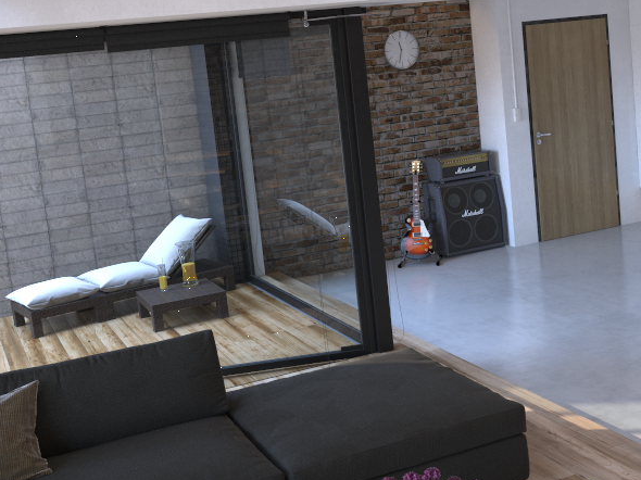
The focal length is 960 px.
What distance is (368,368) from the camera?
4371mm

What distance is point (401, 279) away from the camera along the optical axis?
27.6 ft

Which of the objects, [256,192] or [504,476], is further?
[256,192]

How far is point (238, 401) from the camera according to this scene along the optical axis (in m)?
4.23

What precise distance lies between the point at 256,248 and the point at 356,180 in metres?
0.71

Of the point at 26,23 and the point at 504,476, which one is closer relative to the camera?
the point at 504,476

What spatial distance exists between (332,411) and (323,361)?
6.21 ft

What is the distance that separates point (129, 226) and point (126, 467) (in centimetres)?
222

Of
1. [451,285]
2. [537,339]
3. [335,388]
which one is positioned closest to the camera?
[335,388]

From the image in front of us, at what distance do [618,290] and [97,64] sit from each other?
4.24 m

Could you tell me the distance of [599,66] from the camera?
30.5 ft

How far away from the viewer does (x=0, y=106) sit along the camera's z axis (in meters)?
5.40

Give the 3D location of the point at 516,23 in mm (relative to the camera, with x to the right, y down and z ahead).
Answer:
(1843, -2036, 8891)

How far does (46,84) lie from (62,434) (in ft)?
7.60

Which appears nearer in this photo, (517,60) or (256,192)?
(256,192)

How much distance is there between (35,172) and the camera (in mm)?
5477

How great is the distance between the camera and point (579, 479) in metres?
3.12

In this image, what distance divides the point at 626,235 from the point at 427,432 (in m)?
6.11

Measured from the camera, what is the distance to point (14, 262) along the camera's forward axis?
5.56m

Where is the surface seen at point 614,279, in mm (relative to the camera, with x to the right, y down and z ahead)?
(2347, 317, 7629)

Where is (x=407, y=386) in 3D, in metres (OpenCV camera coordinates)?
(0.37, 0.61, 4.08)

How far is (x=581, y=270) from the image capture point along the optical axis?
316 inches

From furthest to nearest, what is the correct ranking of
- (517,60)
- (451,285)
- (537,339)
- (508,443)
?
(517,60), (451,285), (537,339), (508,443)
